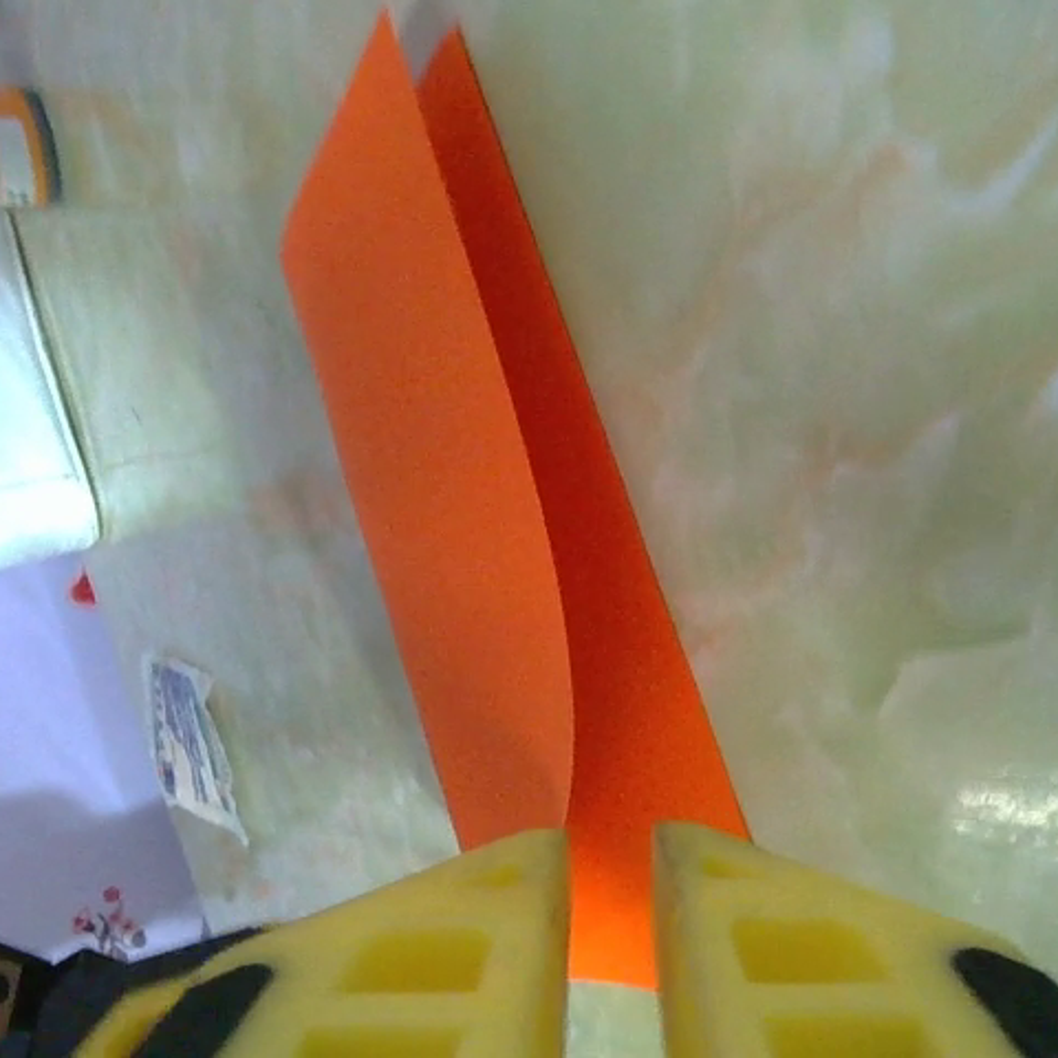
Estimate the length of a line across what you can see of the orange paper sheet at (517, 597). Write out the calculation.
Physical span ≈ 20.0 cm
Edges: (341, 104), (653, 975)
Apparent span = √((653 − 341)² + (975 − 104)²) = 925 px
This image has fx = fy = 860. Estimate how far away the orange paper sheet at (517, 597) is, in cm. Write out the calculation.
Depth = focal length × physical span / apparent span = 860 × 20.0 / 925 = 18.6 cm
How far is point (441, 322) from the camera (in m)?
0.172
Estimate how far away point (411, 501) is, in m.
0.206
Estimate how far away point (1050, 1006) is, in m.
0.057
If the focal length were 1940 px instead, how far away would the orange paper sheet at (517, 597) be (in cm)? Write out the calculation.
Depth = focal length × physical span / apparent span = 1940 × 20.0 / 925 = 41.9 cm
